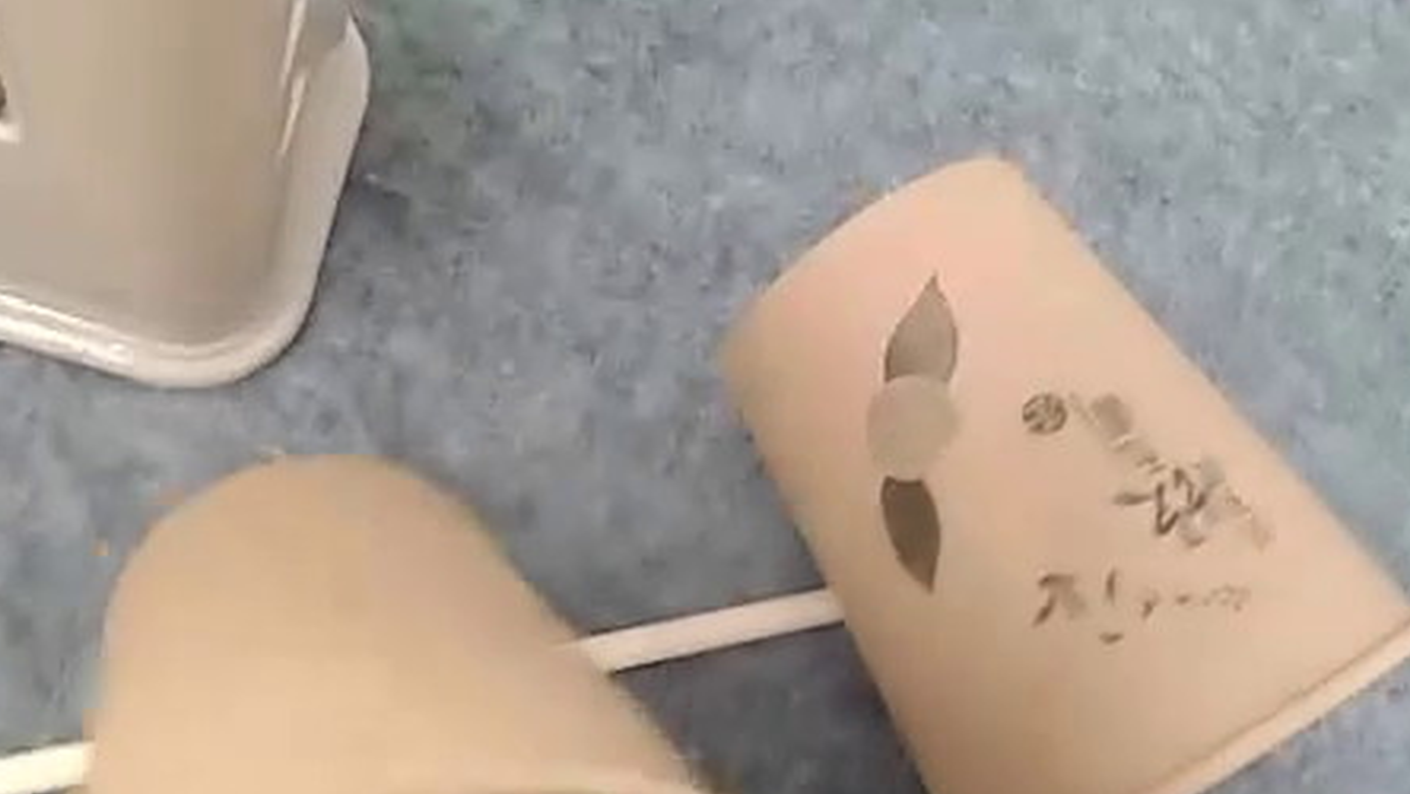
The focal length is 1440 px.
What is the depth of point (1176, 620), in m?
0.168
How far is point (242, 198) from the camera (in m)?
0.181
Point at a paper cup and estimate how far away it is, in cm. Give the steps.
Pixel: (1097, 592)
Edge pixels: (858, 217), (1228, 772)
Span in pixels = sqrt((1228 - 858)^2 + (772 - 217)^2) = 667 px
Actual span: about 8.4 cm
Depth = focal length * actual span / span in pixels = 1440 * 8.4 / 667 = 18.1 cm
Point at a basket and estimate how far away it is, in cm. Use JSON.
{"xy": [33, 96], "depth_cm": 15.0}
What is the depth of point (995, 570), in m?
0.177
